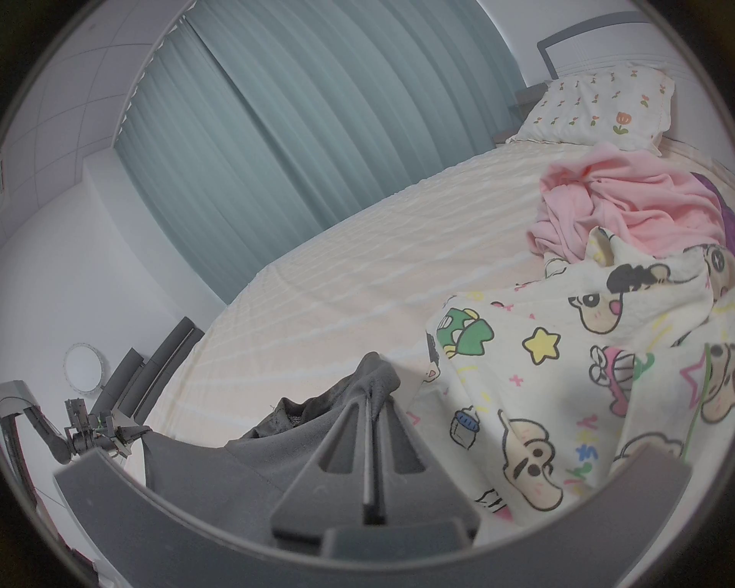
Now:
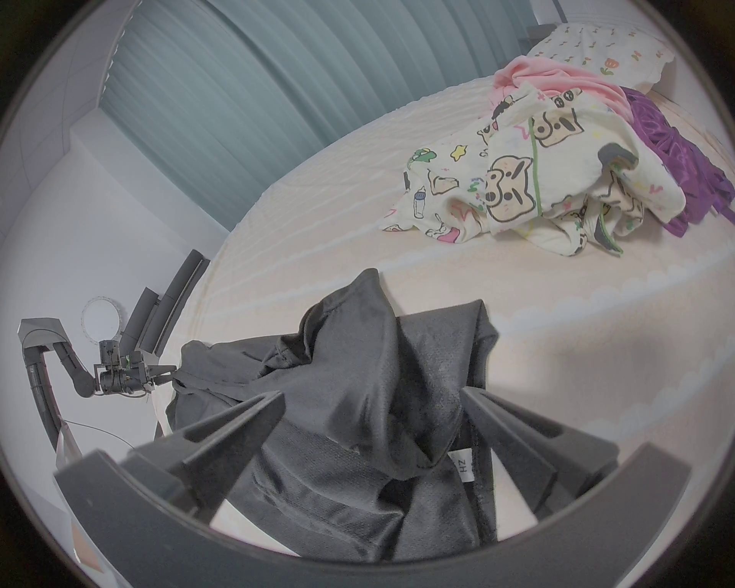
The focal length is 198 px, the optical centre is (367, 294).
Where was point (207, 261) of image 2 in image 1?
[198, 331]
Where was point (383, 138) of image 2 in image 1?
[385, 235]
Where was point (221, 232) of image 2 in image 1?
[216, 303]
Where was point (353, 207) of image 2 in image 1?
[349, 369]
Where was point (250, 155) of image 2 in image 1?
[249, 231]
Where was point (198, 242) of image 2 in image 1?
[192, 309]
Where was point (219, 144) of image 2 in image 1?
[220, 215]
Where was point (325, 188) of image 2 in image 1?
[315, 302]
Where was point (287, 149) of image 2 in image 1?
[286, 229]
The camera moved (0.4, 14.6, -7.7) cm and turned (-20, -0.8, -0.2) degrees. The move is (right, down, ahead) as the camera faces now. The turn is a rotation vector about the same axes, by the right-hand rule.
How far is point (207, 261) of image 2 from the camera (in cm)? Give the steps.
Same point in image 1: (198, 331)
Lens distortion: too large to triangulate
Depth ≈ 186.5 cm
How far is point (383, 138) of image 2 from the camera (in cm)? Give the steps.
Same point in image 1: (385, 235)
Lens distortion: too large to triangulate
Depth ≈ 48.4 cm
